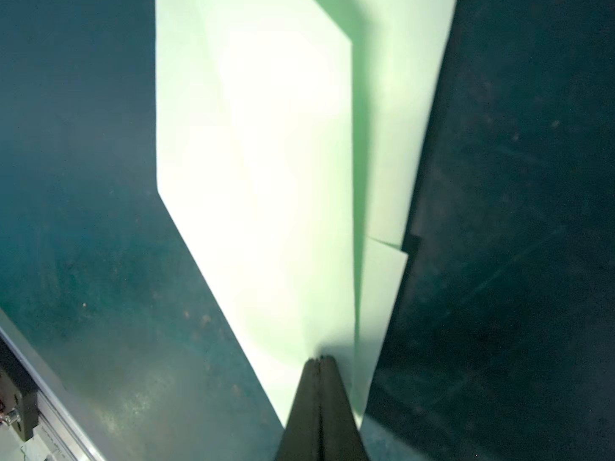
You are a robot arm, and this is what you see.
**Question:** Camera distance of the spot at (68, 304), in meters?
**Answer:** 0.187 m

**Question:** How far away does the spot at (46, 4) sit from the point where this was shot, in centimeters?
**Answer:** 12.6 cm

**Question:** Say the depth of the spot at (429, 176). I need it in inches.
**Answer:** 2.7 in

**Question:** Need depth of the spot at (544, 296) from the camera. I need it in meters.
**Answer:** 0.065 m

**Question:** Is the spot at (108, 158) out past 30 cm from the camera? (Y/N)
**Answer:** N

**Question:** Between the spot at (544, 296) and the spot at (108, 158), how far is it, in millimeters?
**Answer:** 166 mm

